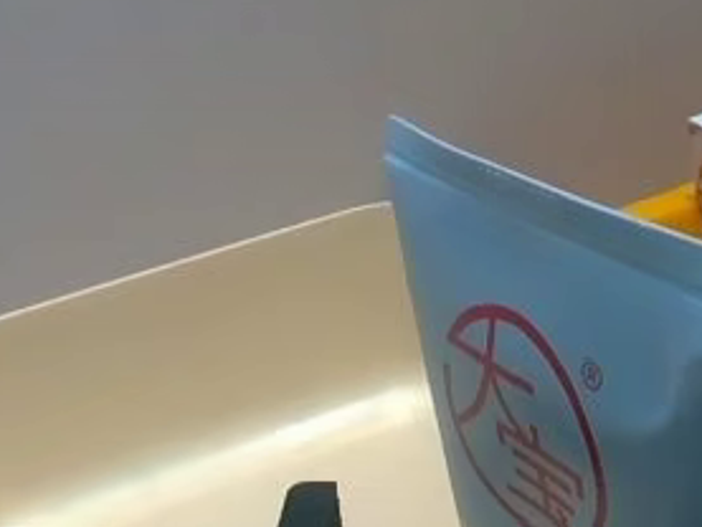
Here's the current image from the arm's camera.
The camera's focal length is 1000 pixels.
Of the point at (523, 355) and the point at (662, 160), the shallower in depth is the point at (523, 355).
Between the point at (138, 475) and the point at (657, 421), the more distant from the lens is the point at (138, 475).
The camera is separated from the point at (267, 381) by 15 inches.
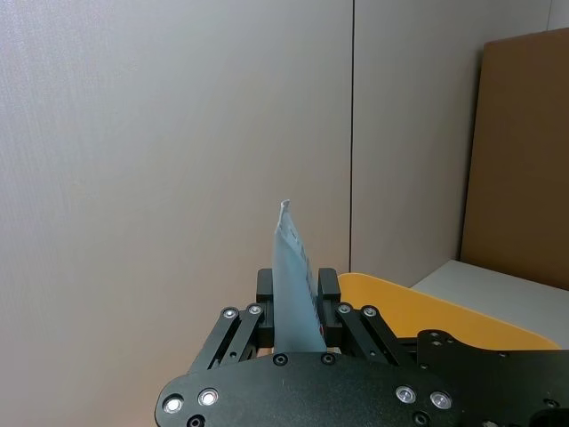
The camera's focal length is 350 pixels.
Of the point at (339, 83) and the point at (93, 213), the shallower in depth is the point at (93, 213).
Between the point at (336, 229) and the point at (265, 79), the more distant from the lens is the point at (336, 229).
The camera is separated from the point at (66, 406) by 13 inches.
